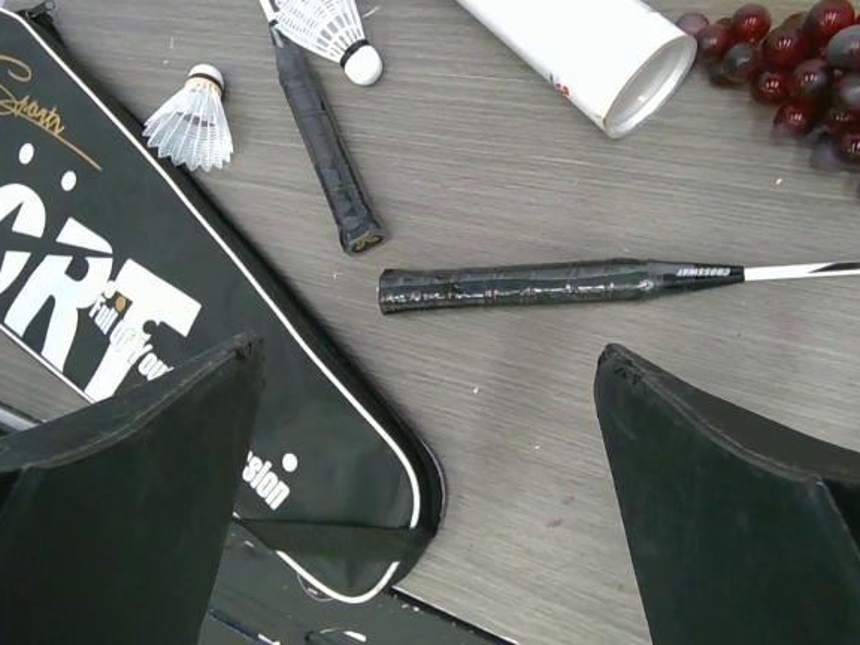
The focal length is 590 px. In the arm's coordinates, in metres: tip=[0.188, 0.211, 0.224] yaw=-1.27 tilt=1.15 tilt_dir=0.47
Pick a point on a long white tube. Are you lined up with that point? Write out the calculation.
Long white tube: at (594, 41)
Going straight down, the gripper lands at: (558, 398)
Error right in the image: about 0.039 m
Error up in the image: about 0.186 m
Image right, in the arm's axes = (cos(yaw), sin(yaw)) = (cos(-1.27), sin(-1.27)) = (0.296, -0.955)
Image up, in the arm's axes = (-sin(yaw), cos(yaw)) = (0.955, 0.296)
Move = error right * image right + error up * image up = 0.039 * (0.296, -0.955) + 0.186 * (0.955, 0.296) = (0.189, 0.018) m
Goal = tip + move = (0.188, 0.211) + (0.189, 0.018) = (0.377, 0.229) m
Distance to move = sqrt(0.189^2 + 0.018^2) = 0.190 m
Lined up (within 0.02 m)? 0.190 >= 0.02, so no
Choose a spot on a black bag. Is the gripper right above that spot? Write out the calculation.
Black bag: at (97, 256)
Going straight down, the gripper lands at: (558, 398)
Error right in the image: about -0.350 m
Error up in the image: about 0.114 m
Image right, in the arm's axes = (cos(yaw), sin(yaw)) = (cos(-1.27), sin(-1.27)) = (0.296, -0.955)
Image up, in the arm's axes = (-sin(yaw), cos(yaw)) = (0.955, 0.296)
Move = error right * image right + error up * image up = -0.350 * (0.296, -0.955) + 0.114 * (0.955, 0.296) = (0.005, 0.368) m
Goal = tip + move = (0.188, 0.211) + (0.005, 0.368) = (0.193, 0.579) m
Distance to move = sqrt(0.005^2 + 0.368^2) = 0.368 m
Lined up (within 0.02 m)? 0.368 >= 0.02, so no
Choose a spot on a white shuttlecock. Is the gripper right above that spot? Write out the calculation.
White shuttlecock: at (317, 17)
Going straight down, the gripper lands at: (558, 398)
Error right in the image: about -0.144 m
Error up in the image: about 0.257 m
Image right, in the arm's axes = (cos(yaw), sin(yaw)) = (cos(-1.27), sin(-1.27)) = (0.296, -0.955)
Image up, in the arm's axes = (-sin(yaw), cos(yaw)) = (0.955, 0.296)
Move = error right * image right + error up * image up = -0.144 * (0.296, -0.955) + 0.257 * (0.955, 0.296) = (0.203, 0.214) m
Goal = tip + move = (0.188, 0.211) + (0.203, 0.214) = (0.391, 0.425) m
Distance to move = sqrt(0.203^2 + 0.214^2) = 0.295 m
Lined up (within 0.02 m)? 0.295 >= 0.02, so no
